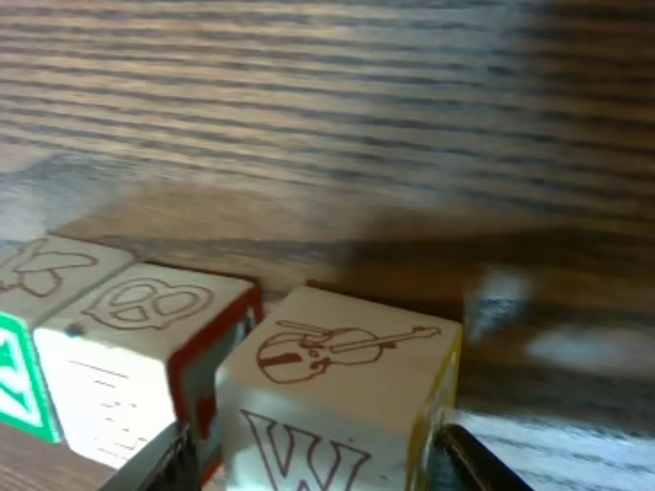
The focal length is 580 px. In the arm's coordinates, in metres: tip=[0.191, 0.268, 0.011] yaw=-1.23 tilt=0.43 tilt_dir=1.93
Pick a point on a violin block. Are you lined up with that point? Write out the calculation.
Violin block: at (339, 376)
Where the gripper would land: (310, 455)
Offset right in the picture ~ 0.005 m
Offset up in the picture ~ 0.017 m
Picture right, in the arm's axes = (cos(yaw), sin(yaw)) = (cos(-1.23), sin(-1.23)) = (0.334, -0.942)
Picture up, in the arm's axes = (-sin(yaw), cos(yaw)) = (0.942, 0.334)
Move = offset right * picture right + offset up * picture up = 0.005 * (0.334, -0.942) + 0.017 * (0.942, 0.334) = (0.018, 0.001) m
Goal = tip + move = (0.191, 0.268) + (0.018, 0.001) = (0.209, 0.269) m
Distance to move = sqrt(0.018**2 + 0.001**2) = 0.018 m
Lined up (within 0.02 m)? 0.018 < 0.02, so yes
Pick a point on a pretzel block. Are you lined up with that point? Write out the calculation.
Pretzel block: at (136, 344)
Where the gripper would land: (310, 455)
Offset right in the picture ~ -0.029 m
Offset up in the picture ~ 0.017 m
Picture right, in the arm's axes = (cos(yaw), sin(yaw)) = (cos(-1.23), sin(-1.23)) = (0.334, -0.942)
Picture up, in the arm's axes = (-sin(yaw), cos(yaw)) = (0.942, 0.334)
Move = offset right * picture right + offset up * picture up = -0.029 * (0.334, -0.942) + 0.017 * (0.942, 0.334) = (0.006, 0.033) m
Goal = tip + move = (0.191, 0.268) + (0.006, 0.033) = (0.197, 0.301) m
Distance to move = sqrt(0.006**2 + 0.033**2) = 0.034 m
Lined up (within 0.02 m)? 0.034 >= 0.02, so no
